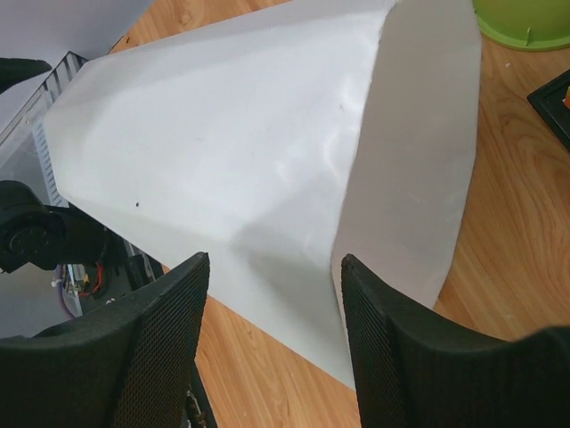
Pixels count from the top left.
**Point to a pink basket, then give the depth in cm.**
No pink basket in view, so I can't say.

**Point to any container, then give the depth in cm.**
(x=254, y=152), 15.4 cm

**How far into the scene is the point at (x=304, y=170), counting from the camera? (in cm) Tell me briefly.**
Roughly 13.9 cm.

**Verify: the point at (x=158, y=269) has smaller depth from the camera than the point at (x=249, y=55). (Y/N)**
N

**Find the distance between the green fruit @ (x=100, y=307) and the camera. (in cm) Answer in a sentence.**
I can't see the green fruit here.

